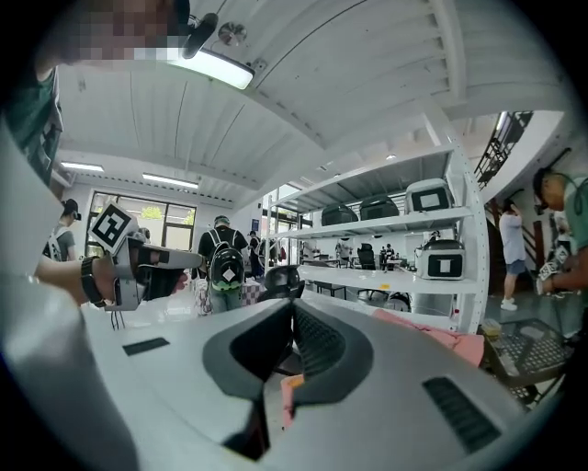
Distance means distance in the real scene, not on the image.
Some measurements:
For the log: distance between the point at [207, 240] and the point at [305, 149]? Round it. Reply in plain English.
Roughly 2.0 m.
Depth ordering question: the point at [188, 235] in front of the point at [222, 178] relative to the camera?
nope
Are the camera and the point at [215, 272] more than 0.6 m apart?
yep
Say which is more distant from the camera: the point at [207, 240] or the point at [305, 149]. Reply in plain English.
The point at [305, 149] lies farther out.
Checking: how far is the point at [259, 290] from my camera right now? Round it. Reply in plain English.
Roughly 1.8 m from the viewpoint.
